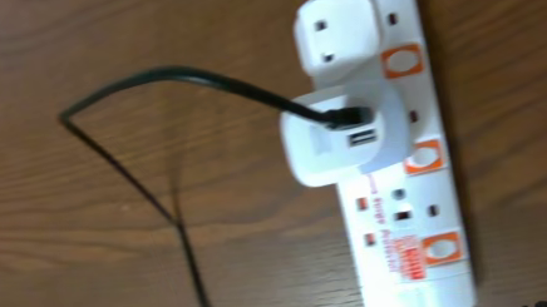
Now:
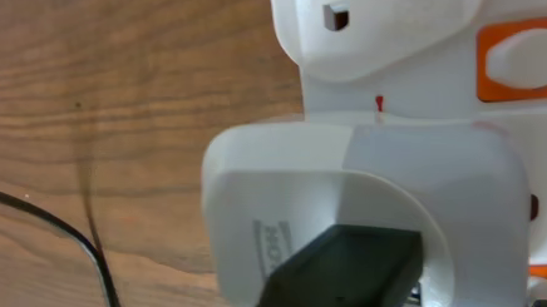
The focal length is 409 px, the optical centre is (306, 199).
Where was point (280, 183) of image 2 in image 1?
[320, 109]
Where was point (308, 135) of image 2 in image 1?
[327, 92]
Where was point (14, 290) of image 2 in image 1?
[102, 290]
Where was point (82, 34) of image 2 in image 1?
[178, 93]
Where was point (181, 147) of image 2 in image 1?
[243, 144]
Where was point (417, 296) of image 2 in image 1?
[375, 134]
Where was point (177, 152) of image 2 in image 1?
[240, 148]
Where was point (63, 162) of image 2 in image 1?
[158, 175]
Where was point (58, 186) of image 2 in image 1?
[152, 192]
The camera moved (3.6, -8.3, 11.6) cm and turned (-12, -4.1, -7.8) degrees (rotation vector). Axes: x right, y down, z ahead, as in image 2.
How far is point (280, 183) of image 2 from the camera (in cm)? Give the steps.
Same point in image 1: (320, 109)
Lens distortion: small
With the camera's turn undone = (320, 109) rotated by (12, 4.1, 7.8) degrees = (371, 18)
Shift in y = 18 - 183 = -165 px
Pixels from centre = 18 - 199 = -181 px
Depth = (focal length * move down - pixels from centre * move ahead) / shift = (409 * (-8.3) - (-181) * 11.6) / (-165) = (-3394.7 - (-2099.6)) / (-165) = -1295.1 / (-165) = 7.8 cm
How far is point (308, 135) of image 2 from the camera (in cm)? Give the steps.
Same point in image 1: (327, 92)
Lens distortion: small
With the camera's turn undone = (327, 92) rotated by (12, 4.1, 7.8) degrees = (381, -1)
Shift in y = -1 - 135 = -136 px
Pixels from centre = -1 - 199 = -200 px
Depth = (focal length * move down - pixels from centre * move ahead) / shift = (409 * (-8.3) - (-200) * 11.6) / (-136) = (-3394.7 - (-2320)) / (-136) = -1074.7 / (-136) = 7.9 cm
